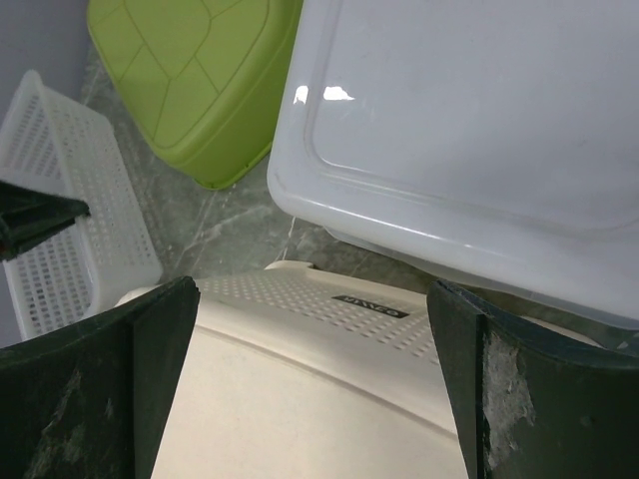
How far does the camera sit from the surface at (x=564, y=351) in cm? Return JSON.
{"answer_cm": 7.8}
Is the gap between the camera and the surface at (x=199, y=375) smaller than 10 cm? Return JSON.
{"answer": false}
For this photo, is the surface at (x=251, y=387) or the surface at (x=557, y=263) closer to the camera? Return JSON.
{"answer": "surface at (x=557, y=263)"}
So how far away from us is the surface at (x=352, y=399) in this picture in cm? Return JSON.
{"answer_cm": 19.0}
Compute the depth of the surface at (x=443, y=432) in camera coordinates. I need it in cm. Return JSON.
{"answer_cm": 16.8}
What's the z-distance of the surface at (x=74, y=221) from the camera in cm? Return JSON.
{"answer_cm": 45.3}
